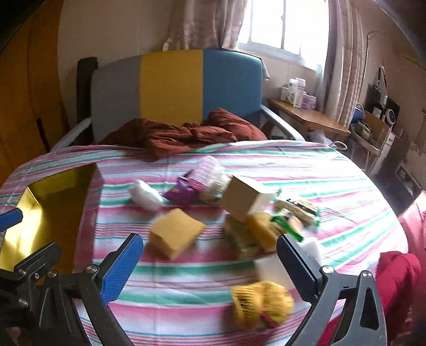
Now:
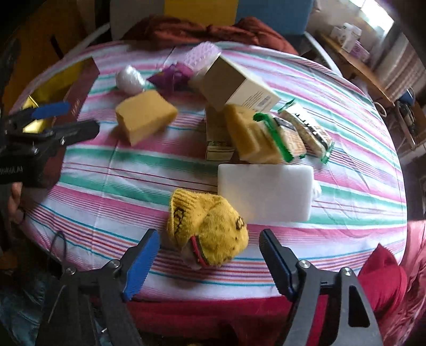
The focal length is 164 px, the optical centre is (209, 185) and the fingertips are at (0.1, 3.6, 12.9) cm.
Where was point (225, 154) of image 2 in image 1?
[253, 251]
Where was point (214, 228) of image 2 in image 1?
[276, 301]
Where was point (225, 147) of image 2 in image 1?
[253, 247]
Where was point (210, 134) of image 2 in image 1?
[240, 241]
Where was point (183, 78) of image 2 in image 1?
[195, 193]
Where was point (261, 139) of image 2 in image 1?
[277, 232]
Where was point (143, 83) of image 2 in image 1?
[161, 200]
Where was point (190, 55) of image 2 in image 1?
[198, 171]
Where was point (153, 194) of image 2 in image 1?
[207, 296]
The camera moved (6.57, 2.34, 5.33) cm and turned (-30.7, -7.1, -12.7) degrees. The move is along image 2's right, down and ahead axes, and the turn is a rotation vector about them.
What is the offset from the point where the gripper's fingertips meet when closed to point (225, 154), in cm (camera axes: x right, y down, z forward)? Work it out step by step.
Match in image 1: (253, 251)
Lens distortion: small
Without the rotation = (253, 251) rotated by (30.7, 7.1, 12.7) degrees = (266, 171)
Parallax in x = 266 - 225 = 41 px
Pixels from centre = 266 - 209 = 57 px
Depth = (focal length * move right - pixels from centre * move ahead) / parallax = (164 * 6.57 - 57 * 5.33) / 41 = (1077.48 - 303.81) / 41 = 773.67 / 41 = 18.9 cm
Right of the camera = (x - centre x) * depth / focal length = (225 - 209) * 18.9 / 164 = 1.8 cm
Down from the camera = (y - centre y) * depth / focal length = (154 - 185) * 18.9 / 164 = -3.6 cm
Offset = (right, down, depth) - fingertips = (1.8, -3.6, 18.9) - (0.1, 3.6, 12.9) = (1.7, -7.2, 6.0) cm
Between the fingers? no
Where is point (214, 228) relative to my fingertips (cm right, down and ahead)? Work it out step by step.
Match in image 1: (276, 301)
Lens distortion: too large to triangulate
Depth by eye ~ 12.0 cm
Right of the camera = (x - centre x) * depth / focal length = (214 - 209) * 12.0 / 164 = 0.4 cm
Down from the camera = (y - centre y) * depth / focal length = (228 - 185) * 12.0 / 164 = 3.1 cm
Offset = (right, down, depth) - fingertips = (0.4, 3.1, 12.0) - (0.1, 3.6, 12.9) = (0.3, -0.5, -0.9) cm
Between the fingers? yes
